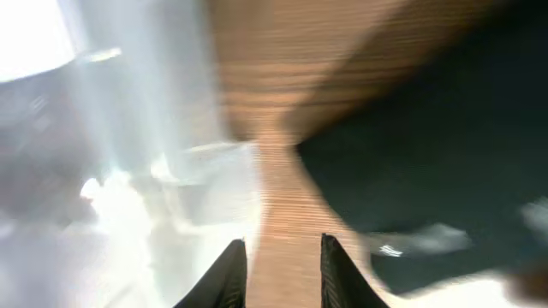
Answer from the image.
From the fingertips, how far forward (along the gripper axis) is the container at [128, 171]?
0.138 metres
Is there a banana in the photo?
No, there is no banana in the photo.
What lateral correction lines the TCP up with the container at [128, 171]?
0.124 metres left
Project the fingertip-to-point at [428, 171] vector onto the approach axis: how long is it?
0.089 metres
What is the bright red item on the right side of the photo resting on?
The item on the right is black, not bright red, and it is resting on a brown wood-look surface.
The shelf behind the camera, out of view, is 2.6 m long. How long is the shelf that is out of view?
The shelf that is out of view is 2.6 m long.
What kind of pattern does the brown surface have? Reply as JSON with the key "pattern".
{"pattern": "wood grain"}
